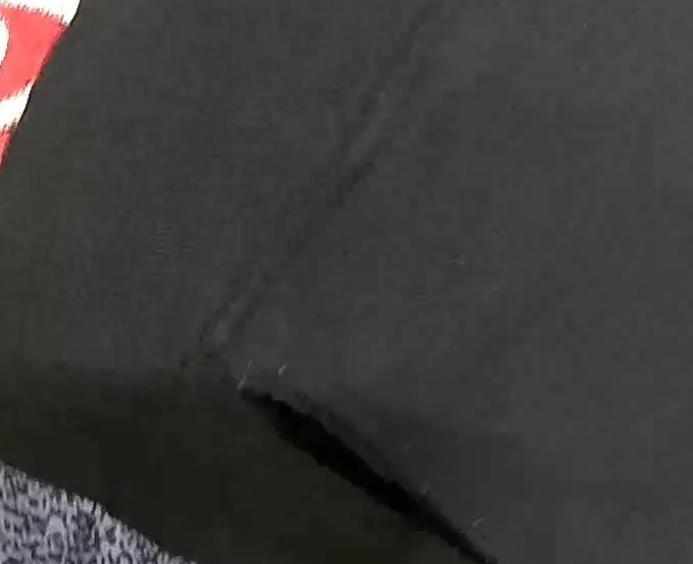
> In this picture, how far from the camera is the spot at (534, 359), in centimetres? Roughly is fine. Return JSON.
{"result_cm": 13}
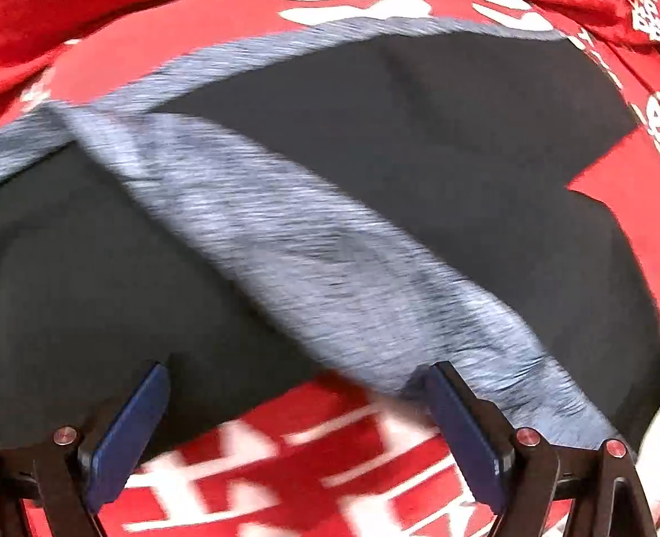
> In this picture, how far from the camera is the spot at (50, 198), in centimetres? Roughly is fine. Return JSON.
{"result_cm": 15}
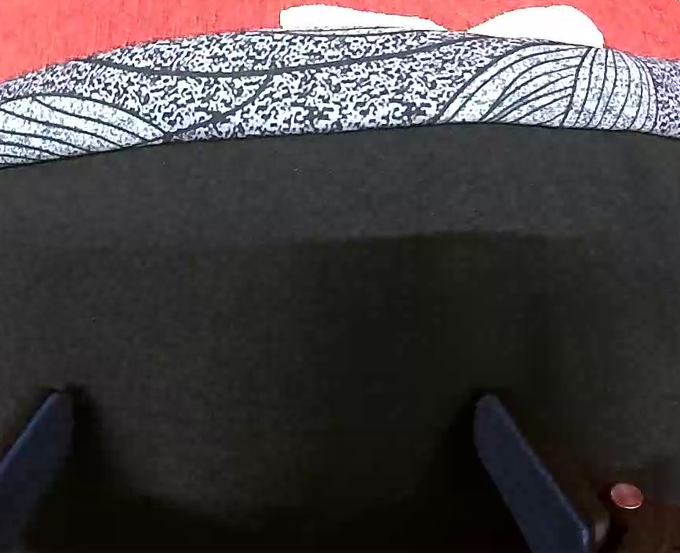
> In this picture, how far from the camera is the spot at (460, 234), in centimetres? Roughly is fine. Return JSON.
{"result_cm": 12}
